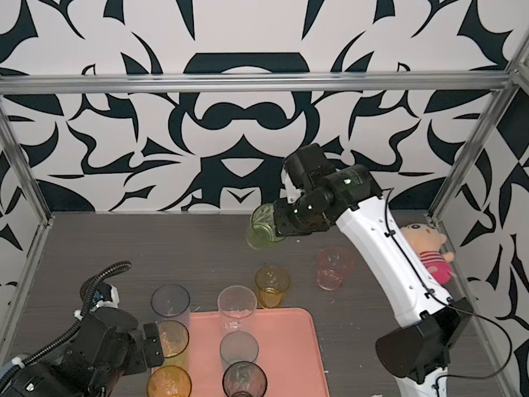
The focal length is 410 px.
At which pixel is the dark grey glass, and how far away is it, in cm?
(244, 384), 85.3 cm
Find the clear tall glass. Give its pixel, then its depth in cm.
(237, 304), 92.0 cm
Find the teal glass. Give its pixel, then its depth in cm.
(237, 345), 84.7 cm
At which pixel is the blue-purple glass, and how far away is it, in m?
(170, 301), 0.880 m
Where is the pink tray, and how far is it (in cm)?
(290, 346), 100.2 cm
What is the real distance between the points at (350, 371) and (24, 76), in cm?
100.0
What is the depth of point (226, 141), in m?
1.106
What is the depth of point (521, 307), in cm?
94.2
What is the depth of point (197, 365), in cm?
94.3
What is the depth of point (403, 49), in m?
0.927
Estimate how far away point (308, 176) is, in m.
0.655
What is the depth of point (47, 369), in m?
0.489
